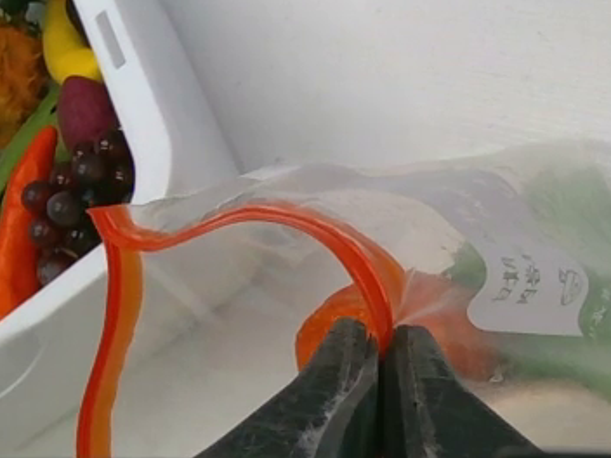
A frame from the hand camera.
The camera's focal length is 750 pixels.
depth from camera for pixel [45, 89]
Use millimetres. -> 581
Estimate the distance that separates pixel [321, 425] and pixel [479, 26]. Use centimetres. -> 40.0
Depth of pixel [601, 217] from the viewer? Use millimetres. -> 376
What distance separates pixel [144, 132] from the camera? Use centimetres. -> 35.4
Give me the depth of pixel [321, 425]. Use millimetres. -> 91
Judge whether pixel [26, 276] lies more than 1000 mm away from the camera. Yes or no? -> no
